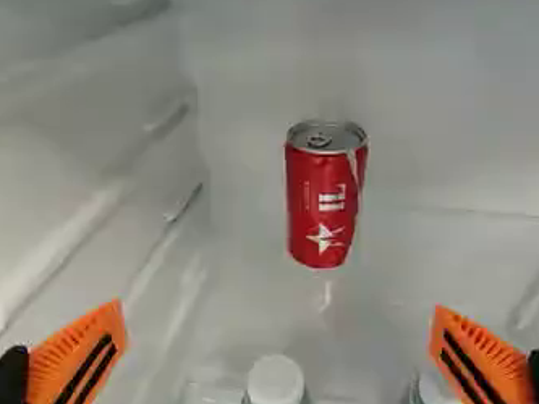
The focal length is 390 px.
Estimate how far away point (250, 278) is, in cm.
46.6
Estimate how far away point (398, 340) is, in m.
0.436
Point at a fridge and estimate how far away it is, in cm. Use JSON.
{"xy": [67, 42], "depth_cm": 20.8}
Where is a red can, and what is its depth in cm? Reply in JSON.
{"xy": [326, 154], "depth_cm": 24.8}
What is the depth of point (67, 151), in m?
0.218
